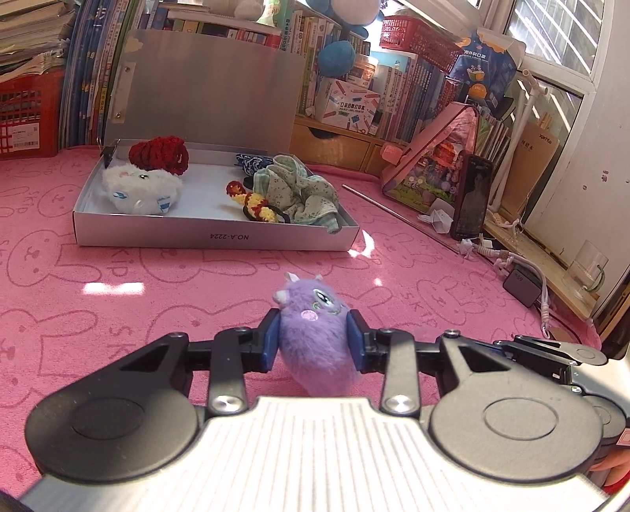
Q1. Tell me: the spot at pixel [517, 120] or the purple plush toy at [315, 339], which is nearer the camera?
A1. The purple plush toy at [315, 339]

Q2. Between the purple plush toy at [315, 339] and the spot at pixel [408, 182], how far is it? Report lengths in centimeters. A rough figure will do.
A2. Approx. 50 cm

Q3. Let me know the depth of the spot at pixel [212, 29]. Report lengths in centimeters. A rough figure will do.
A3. Approx. 38 cm

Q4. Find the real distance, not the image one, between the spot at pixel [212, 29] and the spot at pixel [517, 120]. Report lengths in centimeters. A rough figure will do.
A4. Approx. 85 cm

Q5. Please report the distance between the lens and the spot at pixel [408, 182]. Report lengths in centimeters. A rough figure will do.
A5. Approx. 55 cm

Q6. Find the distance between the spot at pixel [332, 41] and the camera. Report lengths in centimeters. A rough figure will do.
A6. Approx. 50 cm

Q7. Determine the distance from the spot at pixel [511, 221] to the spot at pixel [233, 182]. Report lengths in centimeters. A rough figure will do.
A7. Approx. 73 cm

